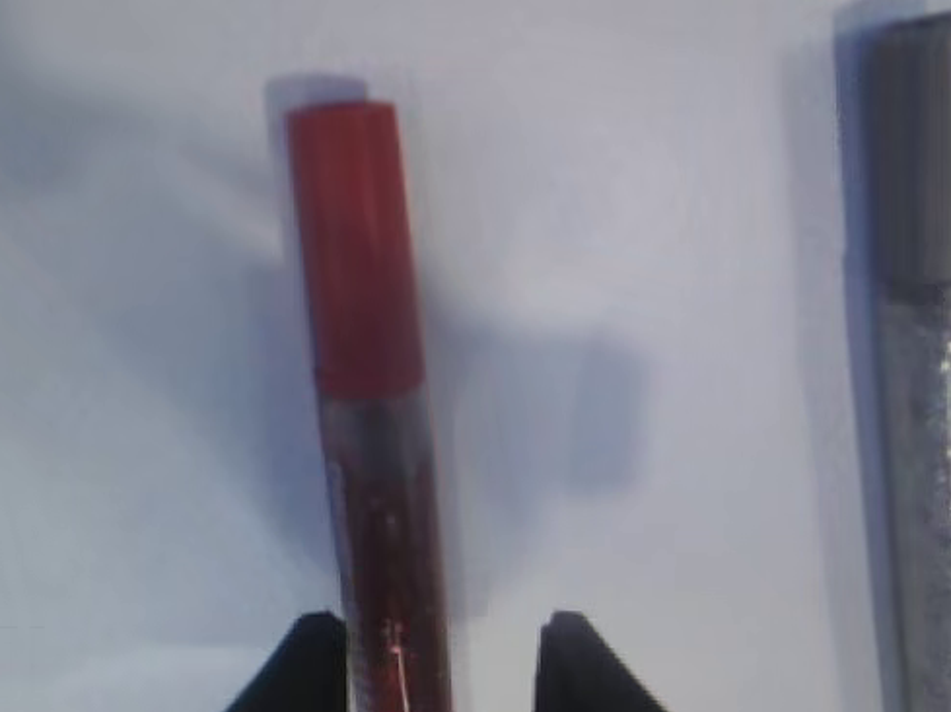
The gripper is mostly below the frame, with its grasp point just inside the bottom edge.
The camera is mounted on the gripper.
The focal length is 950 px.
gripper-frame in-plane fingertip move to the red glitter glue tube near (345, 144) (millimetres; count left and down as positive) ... (11, -64)
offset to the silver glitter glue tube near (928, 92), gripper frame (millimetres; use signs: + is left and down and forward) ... (-55, -69, 16)
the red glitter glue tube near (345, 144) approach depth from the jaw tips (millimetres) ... 6
